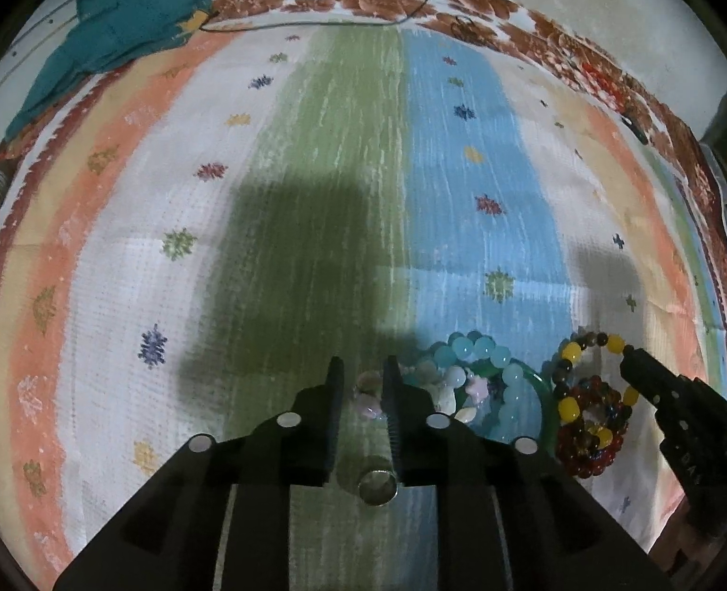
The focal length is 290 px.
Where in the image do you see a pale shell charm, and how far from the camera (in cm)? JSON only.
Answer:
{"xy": [368, 382], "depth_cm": 13.3}

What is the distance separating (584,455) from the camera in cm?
11.4

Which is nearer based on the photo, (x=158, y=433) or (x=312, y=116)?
(x=158, y=433)

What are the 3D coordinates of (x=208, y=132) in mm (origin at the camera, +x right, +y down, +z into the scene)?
(-117, -124, 172)

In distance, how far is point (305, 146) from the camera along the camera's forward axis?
6.94 inches

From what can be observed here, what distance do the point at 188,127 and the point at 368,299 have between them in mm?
199

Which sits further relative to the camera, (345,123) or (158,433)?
(345,123)

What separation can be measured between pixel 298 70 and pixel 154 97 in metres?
0.156

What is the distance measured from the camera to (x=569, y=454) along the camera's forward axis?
12.0 cm

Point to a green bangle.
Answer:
[549, 409]

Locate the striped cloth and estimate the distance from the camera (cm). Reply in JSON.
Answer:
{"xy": [452, 173], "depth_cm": 18.5}

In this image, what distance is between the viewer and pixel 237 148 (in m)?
0.169

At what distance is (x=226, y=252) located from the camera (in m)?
0.142

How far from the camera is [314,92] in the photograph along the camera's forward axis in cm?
19.9

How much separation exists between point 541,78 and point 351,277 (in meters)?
0.481

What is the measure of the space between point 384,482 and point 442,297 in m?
0.100

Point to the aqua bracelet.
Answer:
(480, 350)

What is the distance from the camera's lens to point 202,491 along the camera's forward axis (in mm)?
49

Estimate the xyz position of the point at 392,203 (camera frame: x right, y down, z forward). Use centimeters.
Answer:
(1.8, -5.6, 16.9)

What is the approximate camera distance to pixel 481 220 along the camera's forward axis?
0.567 feet

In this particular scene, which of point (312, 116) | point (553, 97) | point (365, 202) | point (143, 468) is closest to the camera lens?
point (143, 468)
